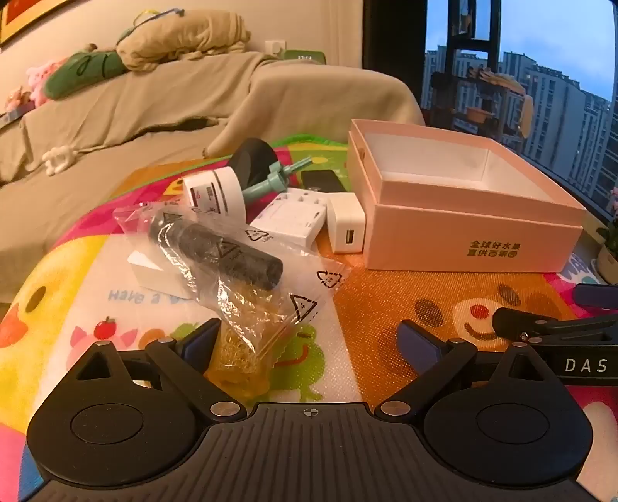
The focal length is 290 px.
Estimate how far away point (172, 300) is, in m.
0.172
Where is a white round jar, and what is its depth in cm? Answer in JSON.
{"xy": [216, 190], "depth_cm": 20.1}
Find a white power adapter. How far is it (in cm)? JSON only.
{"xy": [290, 217], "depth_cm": 22.3}
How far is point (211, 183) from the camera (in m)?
0.201
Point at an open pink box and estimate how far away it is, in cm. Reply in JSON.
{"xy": [456, 228], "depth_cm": 17.3}
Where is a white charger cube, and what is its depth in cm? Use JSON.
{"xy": [345, 228], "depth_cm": 20.0}
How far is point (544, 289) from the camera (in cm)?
18.1
